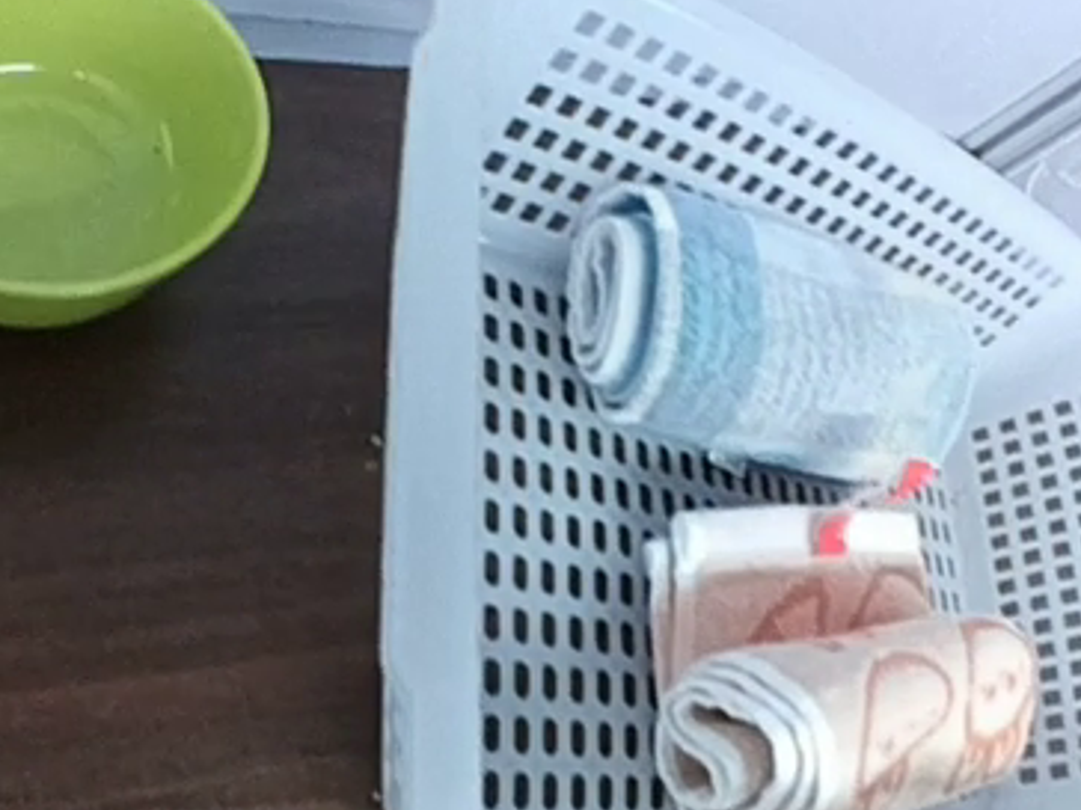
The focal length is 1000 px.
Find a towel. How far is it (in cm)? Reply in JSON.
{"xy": [735, 333], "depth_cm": 28.9}
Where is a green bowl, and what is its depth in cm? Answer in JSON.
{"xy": [40, 111], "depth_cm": 24.2}
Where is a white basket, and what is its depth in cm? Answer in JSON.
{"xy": [568, 75], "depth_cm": 27.2}
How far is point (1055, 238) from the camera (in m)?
0.35
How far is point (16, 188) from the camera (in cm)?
23.7
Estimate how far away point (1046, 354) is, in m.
0.40
